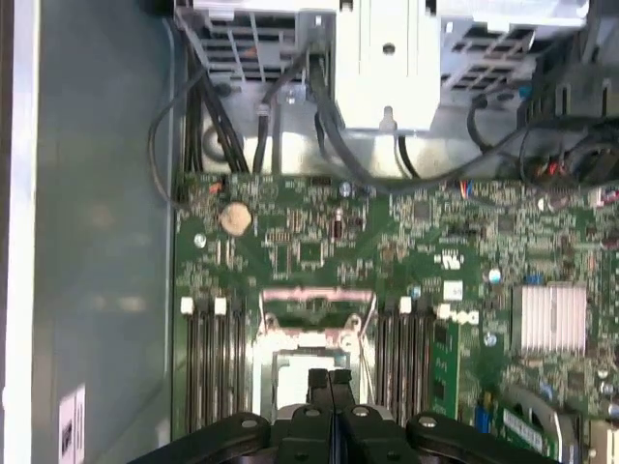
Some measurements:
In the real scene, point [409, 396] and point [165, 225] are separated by 193 mm, point to point.
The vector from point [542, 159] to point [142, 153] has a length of 264 mm.
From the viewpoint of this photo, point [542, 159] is 272 mm away.
